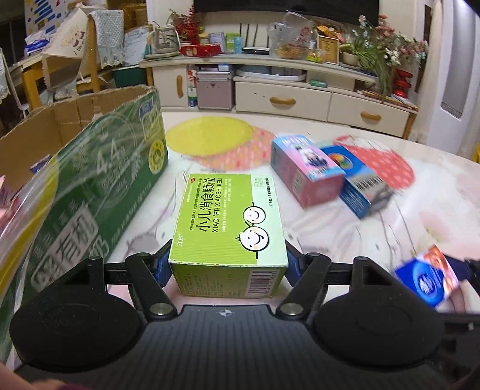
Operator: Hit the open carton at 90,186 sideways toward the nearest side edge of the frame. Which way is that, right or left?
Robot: left
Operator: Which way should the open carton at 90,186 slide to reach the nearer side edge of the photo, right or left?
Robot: left
